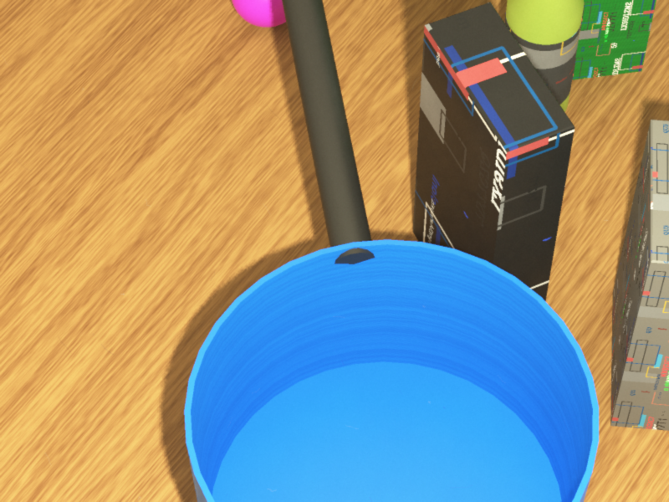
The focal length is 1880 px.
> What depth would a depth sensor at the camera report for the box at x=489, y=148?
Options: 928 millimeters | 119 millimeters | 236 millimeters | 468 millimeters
928 millimeters
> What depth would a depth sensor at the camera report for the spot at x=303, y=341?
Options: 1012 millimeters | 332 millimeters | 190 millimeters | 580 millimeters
1012 millimeters
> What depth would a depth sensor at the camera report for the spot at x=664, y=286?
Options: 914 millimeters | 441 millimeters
914 millimeters
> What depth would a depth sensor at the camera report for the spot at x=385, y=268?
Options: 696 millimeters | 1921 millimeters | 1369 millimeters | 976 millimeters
976 millimeters
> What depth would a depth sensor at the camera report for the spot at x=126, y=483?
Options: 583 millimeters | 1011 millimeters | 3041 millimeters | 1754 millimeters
1011 millimeters
